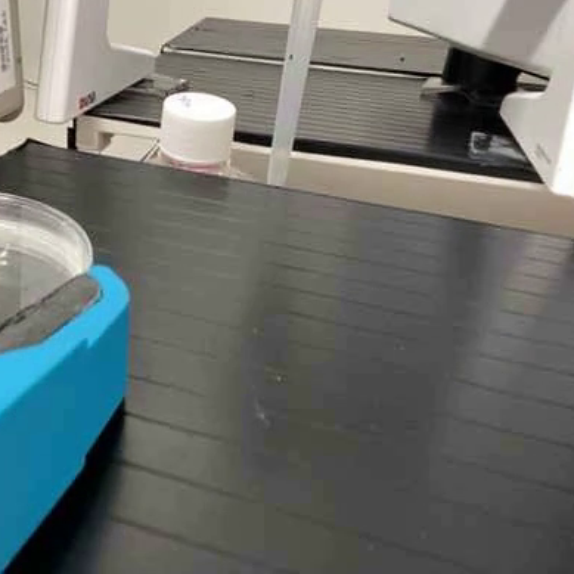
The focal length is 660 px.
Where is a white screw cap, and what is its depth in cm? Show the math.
Pixel: (198, 120)
Endpoints: (162, 125), (232, 132)
Size in the image = √((232 − 162)² + (132 − 125)²) = 70 px
True size ≈ 3.6 cm
Depth = focal length × true size / size in the image = 660 × 3.6 / 70 = 33.9 cm
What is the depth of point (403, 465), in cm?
16.2
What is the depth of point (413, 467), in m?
0.162
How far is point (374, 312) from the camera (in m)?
0.227
